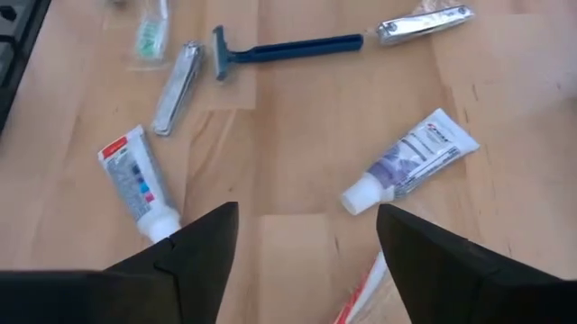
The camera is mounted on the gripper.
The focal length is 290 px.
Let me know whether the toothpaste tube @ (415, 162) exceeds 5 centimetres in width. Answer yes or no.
no
